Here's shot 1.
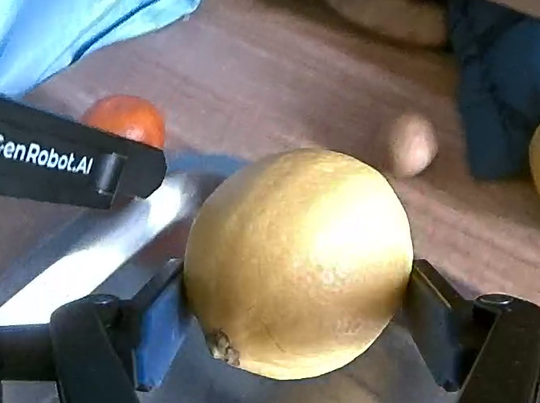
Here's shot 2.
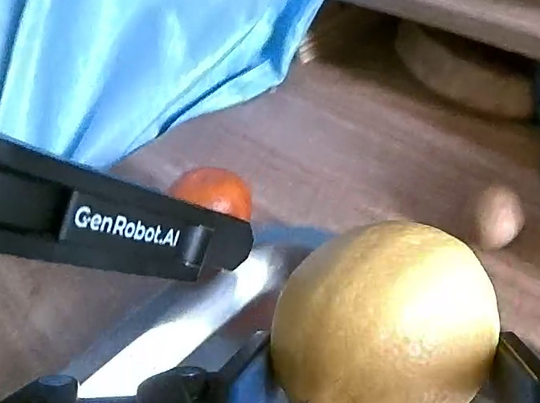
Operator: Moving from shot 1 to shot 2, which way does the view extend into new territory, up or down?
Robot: up
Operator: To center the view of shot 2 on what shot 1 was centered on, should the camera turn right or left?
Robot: right
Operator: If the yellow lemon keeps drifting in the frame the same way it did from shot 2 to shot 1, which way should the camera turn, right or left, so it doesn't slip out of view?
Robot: left
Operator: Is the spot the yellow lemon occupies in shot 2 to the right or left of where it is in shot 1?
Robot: right
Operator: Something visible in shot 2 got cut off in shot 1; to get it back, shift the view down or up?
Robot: up
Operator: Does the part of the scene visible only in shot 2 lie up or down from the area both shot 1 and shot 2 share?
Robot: up
